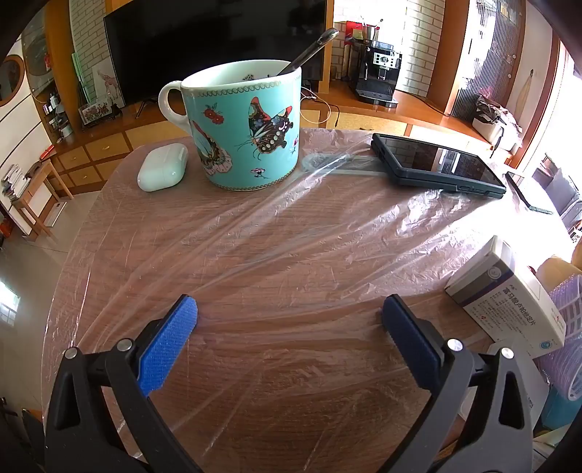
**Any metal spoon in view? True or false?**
true

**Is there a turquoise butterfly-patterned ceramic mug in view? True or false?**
true

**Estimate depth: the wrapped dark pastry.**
not in frame

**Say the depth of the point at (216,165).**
about 14.6 cm

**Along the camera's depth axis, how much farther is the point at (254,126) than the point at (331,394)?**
about 3.5 cm

